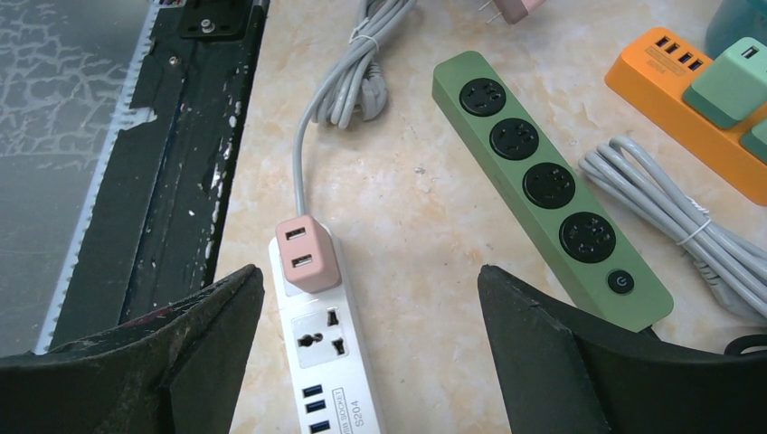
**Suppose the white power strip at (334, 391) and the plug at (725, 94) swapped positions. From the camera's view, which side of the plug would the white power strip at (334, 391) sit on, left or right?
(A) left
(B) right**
(B)

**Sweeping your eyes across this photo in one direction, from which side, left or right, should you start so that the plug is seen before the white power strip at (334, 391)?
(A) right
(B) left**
(A)

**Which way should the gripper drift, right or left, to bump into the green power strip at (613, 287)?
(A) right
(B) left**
(A)

